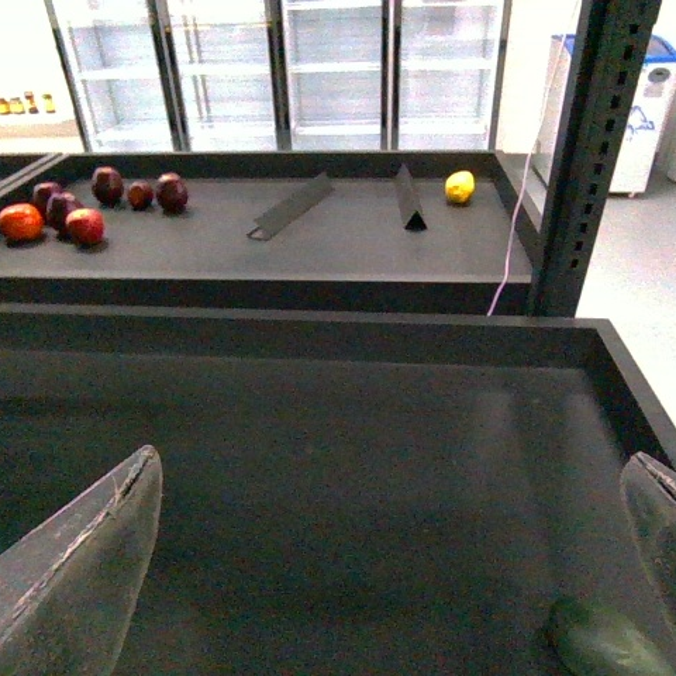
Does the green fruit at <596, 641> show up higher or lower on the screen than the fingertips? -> Lower.
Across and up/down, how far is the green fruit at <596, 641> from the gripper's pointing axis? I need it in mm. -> right: 183; down: 339
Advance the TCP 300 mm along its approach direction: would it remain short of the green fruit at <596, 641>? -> No.
